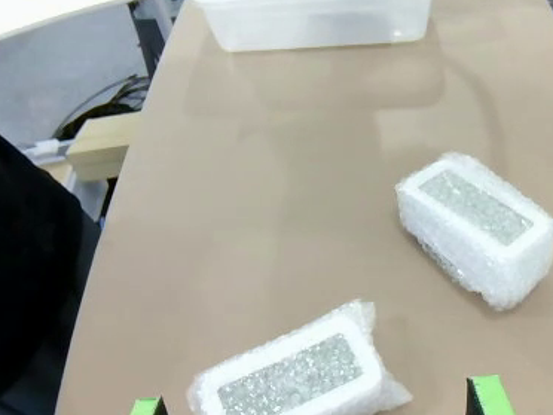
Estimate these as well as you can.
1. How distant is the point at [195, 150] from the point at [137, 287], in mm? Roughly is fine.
190 mm
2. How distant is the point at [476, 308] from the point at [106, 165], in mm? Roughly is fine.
1498 mm
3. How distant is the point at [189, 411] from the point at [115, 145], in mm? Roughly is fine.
1371 mm
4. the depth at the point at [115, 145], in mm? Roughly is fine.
1691 mm
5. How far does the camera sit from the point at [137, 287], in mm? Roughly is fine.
543 mm
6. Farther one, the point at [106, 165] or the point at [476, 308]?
the point at [106, 165]
